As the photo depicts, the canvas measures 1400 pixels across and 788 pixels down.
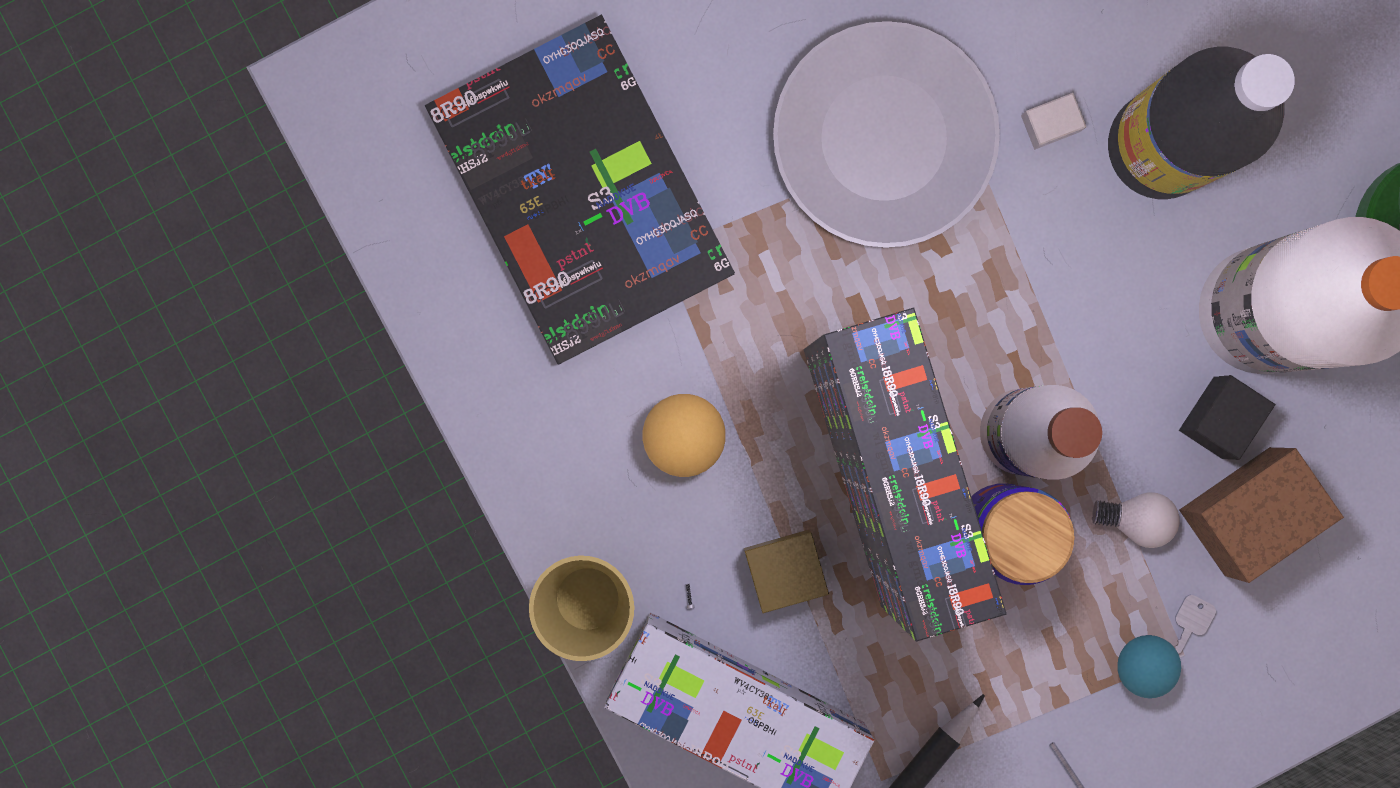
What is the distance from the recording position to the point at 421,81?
5.329 feet

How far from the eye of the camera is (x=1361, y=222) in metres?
1.383

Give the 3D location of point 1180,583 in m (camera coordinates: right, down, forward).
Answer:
(0.332, 0.131, 1.619)

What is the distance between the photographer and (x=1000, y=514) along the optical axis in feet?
4.875

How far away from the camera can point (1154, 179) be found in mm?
1548

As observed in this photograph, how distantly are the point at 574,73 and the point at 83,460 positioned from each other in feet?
3.668

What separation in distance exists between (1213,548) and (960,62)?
1.221 feet

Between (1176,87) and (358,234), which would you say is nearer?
(1176,87)

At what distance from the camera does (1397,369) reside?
1622 millimetres

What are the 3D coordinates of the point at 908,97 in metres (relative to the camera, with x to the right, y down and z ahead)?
(0.144, -0.205, 1.619)

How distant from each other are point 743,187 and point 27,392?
1.182 metres

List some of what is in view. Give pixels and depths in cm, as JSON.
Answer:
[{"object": "block", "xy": [1053, 121], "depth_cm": 159.6}, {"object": "bottle", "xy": [1041, 432], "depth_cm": 142.9}]

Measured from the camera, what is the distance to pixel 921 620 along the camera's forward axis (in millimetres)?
1357

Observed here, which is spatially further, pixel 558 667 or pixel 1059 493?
pixel 558 667

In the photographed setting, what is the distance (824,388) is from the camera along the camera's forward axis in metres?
1.510

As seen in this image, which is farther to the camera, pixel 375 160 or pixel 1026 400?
pixel 375 160

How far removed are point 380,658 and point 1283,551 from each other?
1.229 m

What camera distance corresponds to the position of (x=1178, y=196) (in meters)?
1.612
